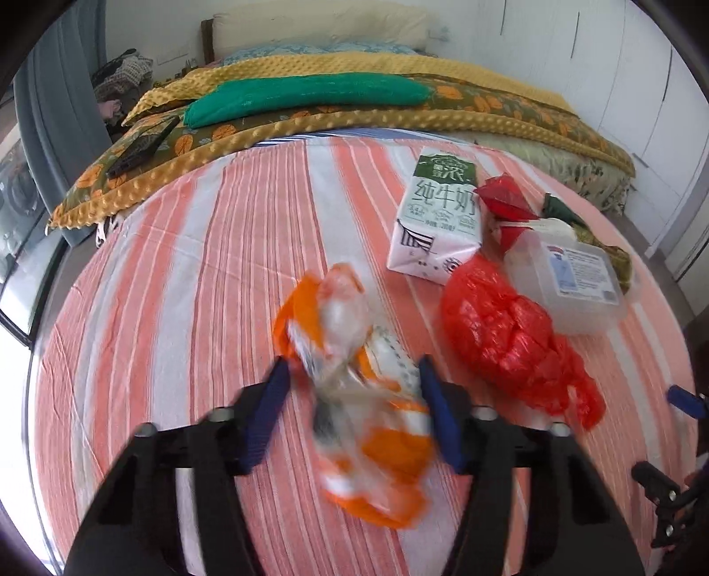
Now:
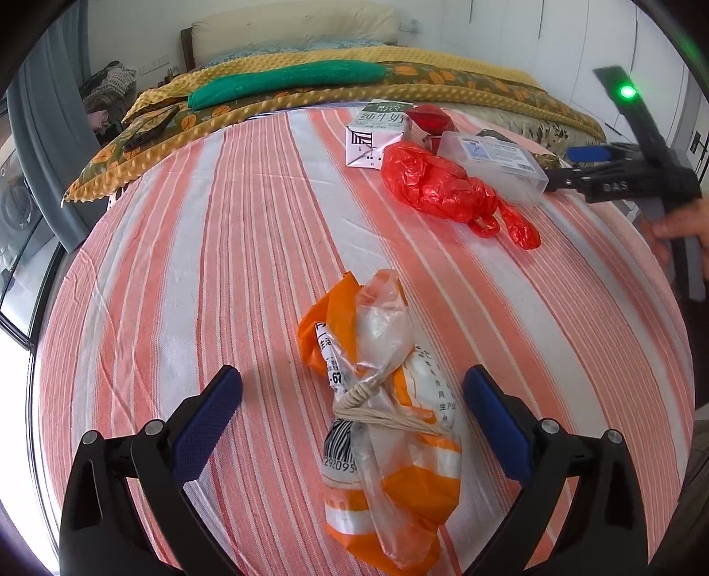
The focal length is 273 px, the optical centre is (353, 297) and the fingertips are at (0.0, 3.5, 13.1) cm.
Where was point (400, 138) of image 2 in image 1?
[474, 252]
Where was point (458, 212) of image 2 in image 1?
[537, 401]
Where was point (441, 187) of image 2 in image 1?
[526, 369]
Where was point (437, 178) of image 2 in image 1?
[524, 354]
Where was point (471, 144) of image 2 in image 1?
[557, 258]
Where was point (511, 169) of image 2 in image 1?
[596, 305]
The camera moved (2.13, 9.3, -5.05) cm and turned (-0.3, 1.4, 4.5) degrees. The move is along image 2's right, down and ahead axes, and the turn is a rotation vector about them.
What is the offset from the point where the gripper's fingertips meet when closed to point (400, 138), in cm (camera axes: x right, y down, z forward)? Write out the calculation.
Match in image 1: (474, 252)
Lens distortion: too large to triangulate
Estimated depth ≈ 18.1 cm
Right of the camera ≈ 3.6 cm
Down from the camera ≈ -12.2 cm
Offset = (right, down, depth) − fingertips = (3.6, -12.2, 18.1) − (0.0, 3.5, 13.1) = (3.6, -15.7, 5.0) cm
Between the fingers? no
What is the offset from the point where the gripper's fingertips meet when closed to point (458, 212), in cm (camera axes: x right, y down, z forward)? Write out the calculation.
Match in image 1: (537, 401)
Lens distortion: too large to triangulate
Estimated depth ≈ 15.5 cm
Right of the camera ≈ 6.5 cm
Down from the camera ≈ -5.2 cm
Offset = (right, down, depth) − fingertips = (6.5, -5.2, 15.5) − (0.0, 3.5, 13.1) = (6.5, -8.7, 2.4) cm
Between the fingers? no
